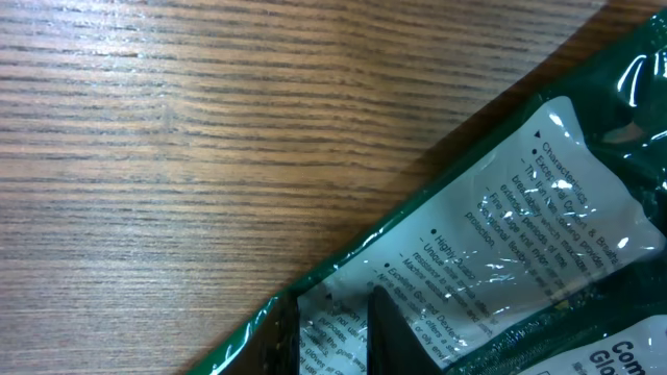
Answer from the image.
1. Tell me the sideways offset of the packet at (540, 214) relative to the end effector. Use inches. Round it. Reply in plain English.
Relative to the jaws, the side-to-side position of the packet at (540, 214) is 2 in right.
